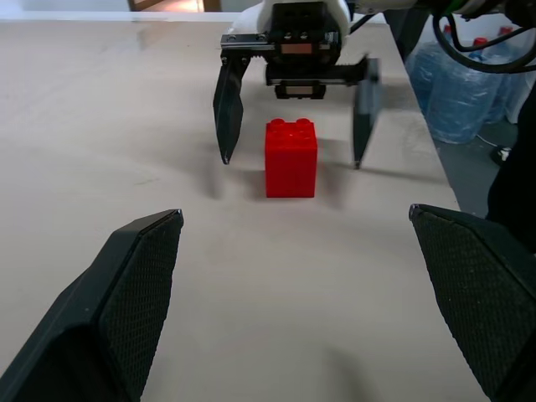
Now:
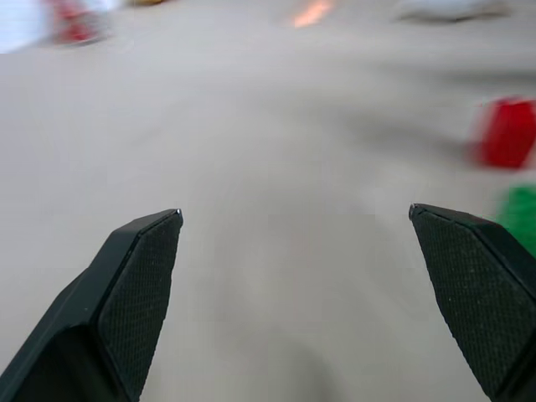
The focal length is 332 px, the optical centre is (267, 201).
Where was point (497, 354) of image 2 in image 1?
on the gripper
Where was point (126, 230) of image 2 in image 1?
on the gripper
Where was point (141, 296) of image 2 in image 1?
on the gripper
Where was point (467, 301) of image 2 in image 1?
on the gripper
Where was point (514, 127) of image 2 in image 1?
[289, 154]
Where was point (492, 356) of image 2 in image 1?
on the gripper
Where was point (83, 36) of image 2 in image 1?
out of view
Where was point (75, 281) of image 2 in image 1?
on the gripper
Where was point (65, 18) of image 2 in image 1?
out of view
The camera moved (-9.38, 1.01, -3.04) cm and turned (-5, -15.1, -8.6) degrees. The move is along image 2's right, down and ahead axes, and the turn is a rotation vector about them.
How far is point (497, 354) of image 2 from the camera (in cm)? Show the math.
Same point in image 1: it moves with the camera, so can't triangulate
Depth by eye ≈ 6.5 cm
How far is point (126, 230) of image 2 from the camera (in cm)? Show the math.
Same point in image 1: it moves with the camera, so can't triangulate
Depth by eye ≈ 7.8 cm
